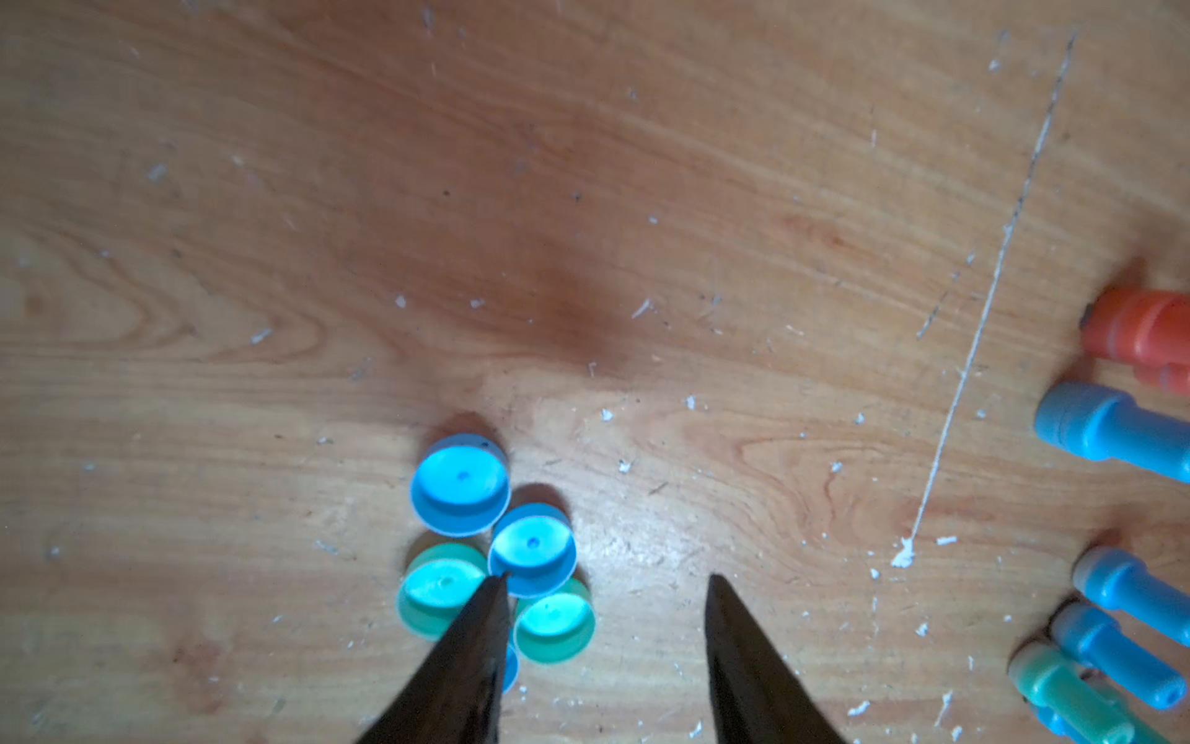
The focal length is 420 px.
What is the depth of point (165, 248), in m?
0.093
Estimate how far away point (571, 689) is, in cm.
15.1
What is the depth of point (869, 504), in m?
0.159
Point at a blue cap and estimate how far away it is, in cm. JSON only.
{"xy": [460, 494], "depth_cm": 11.8}
